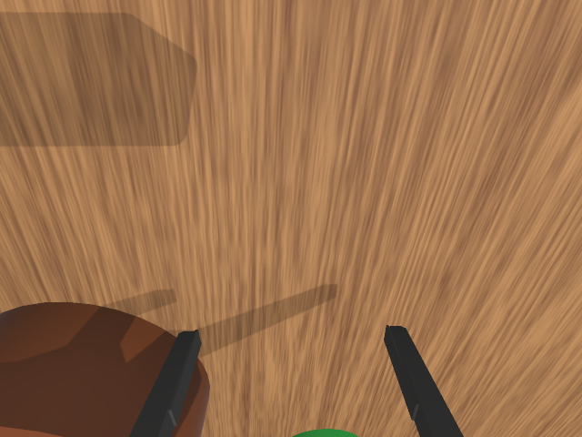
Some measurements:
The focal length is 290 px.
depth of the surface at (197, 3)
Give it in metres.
It's about 0.078m away.
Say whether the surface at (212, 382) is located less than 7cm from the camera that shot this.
No.
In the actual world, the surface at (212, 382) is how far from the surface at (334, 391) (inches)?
Estimated: 2.6in.
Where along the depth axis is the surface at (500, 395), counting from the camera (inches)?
Its depth is about 6.7in.
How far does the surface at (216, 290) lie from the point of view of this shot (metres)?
It's about 0.126m away.
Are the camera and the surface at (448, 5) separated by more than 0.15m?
No.
